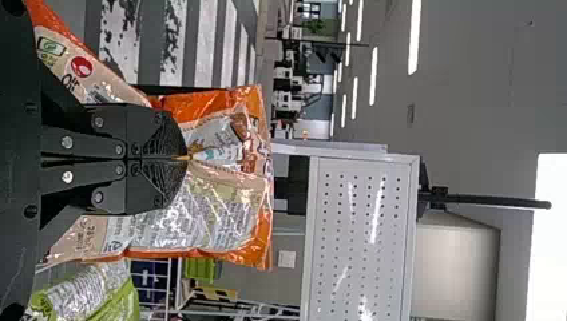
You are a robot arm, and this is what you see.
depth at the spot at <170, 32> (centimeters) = 258.8
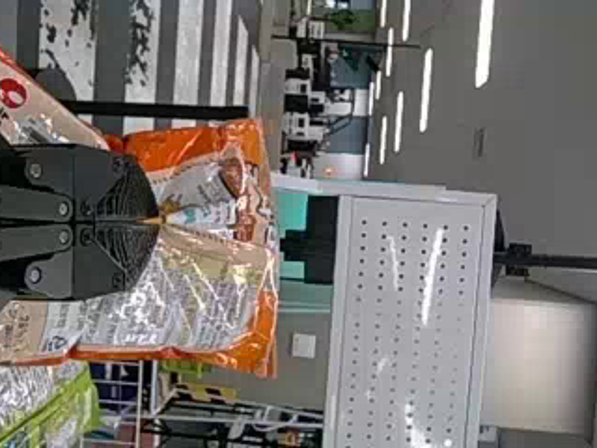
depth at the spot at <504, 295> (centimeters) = 224.7
